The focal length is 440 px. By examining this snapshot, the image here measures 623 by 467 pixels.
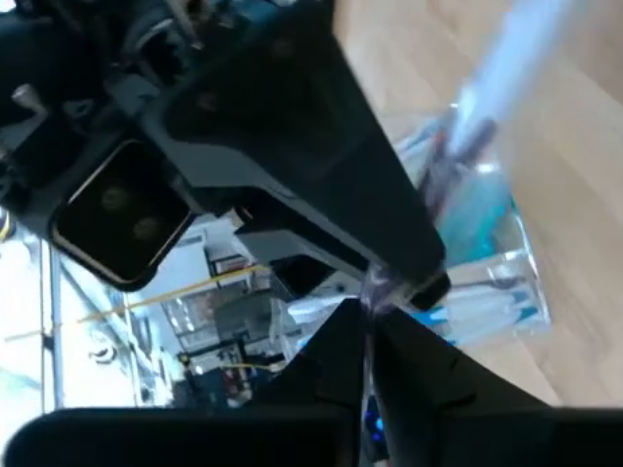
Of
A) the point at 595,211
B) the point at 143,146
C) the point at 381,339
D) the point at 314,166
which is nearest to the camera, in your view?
the point at 381,339

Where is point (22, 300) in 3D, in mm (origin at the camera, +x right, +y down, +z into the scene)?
(-2494, 581, 3775)

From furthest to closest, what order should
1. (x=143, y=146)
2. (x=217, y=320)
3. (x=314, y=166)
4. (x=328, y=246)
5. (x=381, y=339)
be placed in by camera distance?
(x=217, y=320), (x=143, y=146), (x=328, y=246), (x=314, y=166), (x=381, y=339)

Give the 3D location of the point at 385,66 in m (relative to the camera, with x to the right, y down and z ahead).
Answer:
(0.076, -0.171, 0.446)

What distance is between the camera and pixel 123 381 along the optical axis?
3910mm

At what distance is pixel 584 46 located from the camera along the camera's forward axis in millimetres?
233

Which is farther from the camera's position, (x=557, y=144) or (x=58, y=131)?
(x=557, y=144)

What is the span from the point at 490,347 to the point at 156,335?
418.0 centimetres

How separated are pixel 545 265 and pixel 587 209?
5.7 cm

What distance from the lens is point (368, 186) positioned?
0.352 feet

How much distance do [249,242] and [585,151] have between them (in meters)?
0.208

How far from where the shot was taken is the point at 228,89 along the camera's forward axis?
0.378 ft

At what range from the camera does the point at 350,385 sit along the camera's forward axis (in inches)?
2.51

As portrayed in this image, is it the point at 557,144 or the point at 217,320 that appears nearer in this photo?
the point at 557,144

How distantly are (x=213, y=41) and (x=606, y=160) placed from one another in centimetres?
22.5

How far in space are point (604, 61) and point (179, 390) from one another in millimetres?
3080

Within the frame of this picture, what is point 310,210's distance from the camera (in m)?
0.109

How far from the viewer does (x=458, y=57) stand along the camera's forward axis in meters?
0.335

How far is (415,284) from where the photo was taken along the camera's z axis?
10.0 cm

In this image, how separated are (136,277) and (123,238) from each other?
0.051ft

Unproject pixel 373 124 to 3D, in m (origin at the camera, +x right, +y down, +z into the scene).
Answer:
(0.016, -0.028, 0.113)

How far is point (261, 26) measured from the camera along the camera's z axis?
0.116 metres
